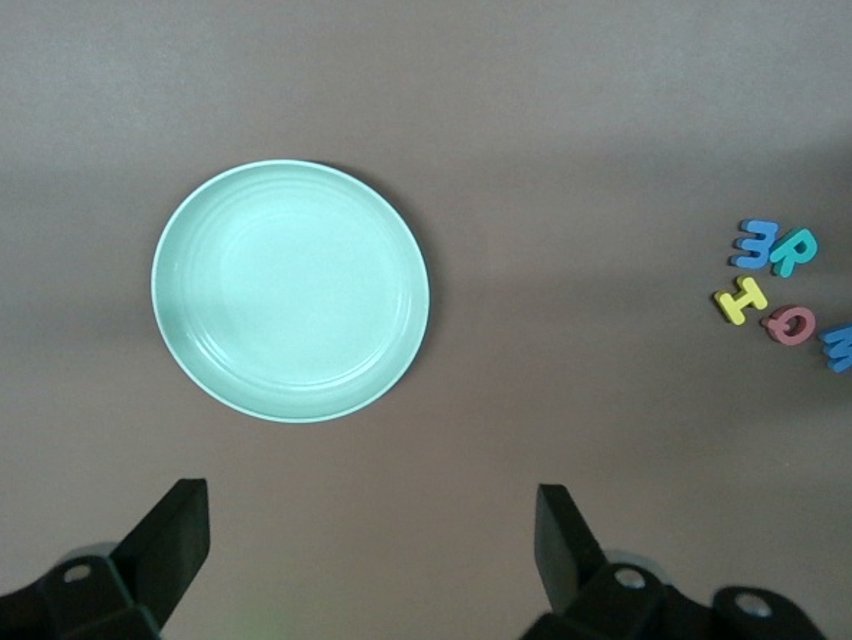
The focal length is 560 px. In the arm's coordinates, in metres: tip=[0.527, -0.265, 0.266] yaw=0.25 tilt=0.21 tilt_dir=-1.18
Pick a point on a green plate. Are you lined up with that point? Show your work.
Green plate: pixel (289, 291)
Where the gripper would land: (383, 280)
Error right in the picture ≈ -0.072 m
Error up in the picture ≈ -0.006 m
Picture right, in the arm's axes = (cos(yaw), sin(yaw)) = (cos(0.25), sin(0.25)) = (0.969, 0.247)
Picture up, in the arm's axes = (-sin(yaw), cos(yaw)) = (-0.247, 0.969)
Move = error right · picture right + error up · picture up = -0.072 · (0.969, 0.247) + (-0.006) · (-0.247, 0.969) = (-0.068, -0.024) m
Target = tip + move = (0.527, -0.265) + (-0.068, -0.024) = (0.459, -0.289) m
Length of the move = √((-0.068)² + (-0.024)²) = 0.072 m
Lined up (within 0.02 m)? 0.072 ≥ 0.02, so no
